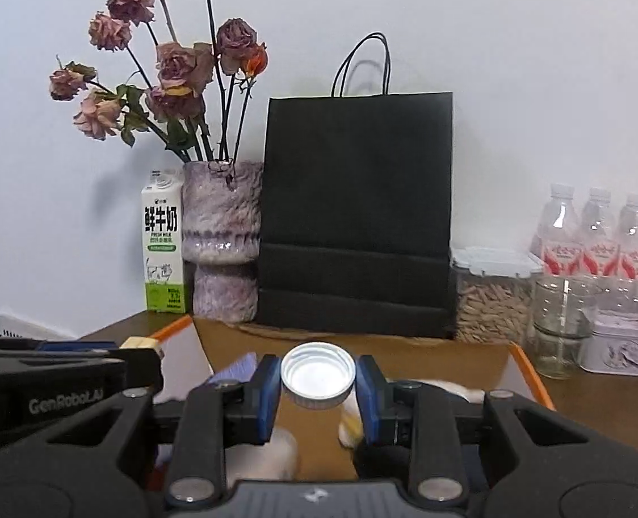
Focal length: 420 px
[request] what is distance of point (151, 197) to the camera
A. 295 millimeters B. 646 millimeters
[reply] B.
[request] What's the length of the vector from point (500, 312) to point (602, 1)?
A. 522 millimeters B. 827 millimeters
[reply] A.
[request] For the log: distance between point (151, 197) and point (592, 414)?
A. 2853 millimeters B. 334 millimeters C. 1395 millimeters D. 682 millimeters
[reply] D.
[request] For point (592, 414) and point (500, 312), whose distance to the camera is larger?
A. point (592, 414) B. point (500, 312)
[reply] B.
[request] Calculate the distance from point (199, 45) to point (365, 281).
A. 379 millimeters B. 206 millimeters
[reply] A.
[request] Work out how far point (602, 1) is from the camera's viewpoint.
A. 100 millimeters B. 213 millimeters C. 46 millimeters D. 457 millimeters
[reply] D.
[request] What is the depth value of point (199, 45)?
A. 2291 millimeters B. 1052 millimeters C. 222 millimeters D. 483 millimeters
[reply] D.
[request] How far does point (605, 163) lie from the point of view of this shot?
A. 238 millimeters B. 1099 millimeters C. 511 millimeters D. 2361 millimeters
[reply] C.
